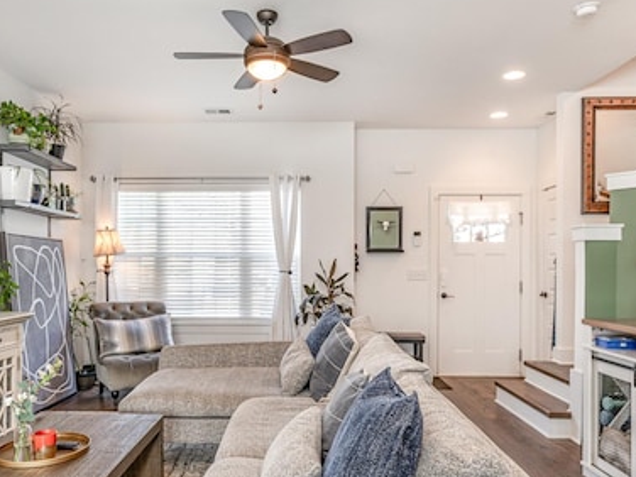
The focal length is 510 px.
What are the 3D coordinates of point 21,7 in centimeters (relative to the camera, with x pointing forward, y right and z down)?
(299, -172, -133)

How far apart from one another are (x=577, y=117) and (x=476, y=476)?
163 inches

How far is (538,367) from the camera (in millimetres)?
4413

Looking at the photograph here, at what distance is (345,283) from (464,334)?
145 centimetres

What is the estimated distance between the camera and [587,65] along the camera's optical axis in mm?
3908

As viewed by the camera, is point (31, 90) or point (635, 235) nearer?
point (635, 235)

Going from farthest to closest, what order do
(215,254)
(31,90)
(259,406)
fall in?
(215,254) → (31,90) → (259,406)

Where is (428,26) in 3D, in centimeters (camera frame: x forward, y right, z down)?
(324, 68, -131)

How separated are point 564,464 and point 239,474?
91.7 inches

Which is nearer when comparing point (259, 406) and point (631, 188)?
point (259, 406)

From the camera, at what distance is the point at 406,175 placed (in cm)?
569

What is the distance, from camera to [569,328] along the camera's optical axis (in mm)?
4679

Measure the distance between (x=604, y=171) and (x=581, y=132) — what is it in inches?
15.4

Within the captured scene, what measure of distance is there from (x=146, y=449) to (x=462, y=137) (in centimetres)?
457

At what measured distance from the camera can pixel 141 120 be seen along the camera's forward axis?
5387mm

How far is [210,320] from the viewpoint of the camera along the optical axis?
17.4ft

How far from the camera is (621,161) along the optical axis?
4478 mm

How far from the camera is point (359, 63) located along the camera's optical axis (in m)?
3.82

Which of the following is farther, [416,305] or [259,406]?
[416,305]

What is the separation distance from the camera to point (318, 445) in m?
1.60

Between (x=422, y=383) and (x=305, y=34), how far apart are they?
2414 millimetres

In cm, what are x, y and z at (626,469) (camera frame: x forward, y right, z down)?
(268, 161, 121)

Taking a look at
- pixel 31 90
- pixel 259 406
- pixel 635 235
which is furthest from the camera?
pixel 31 90
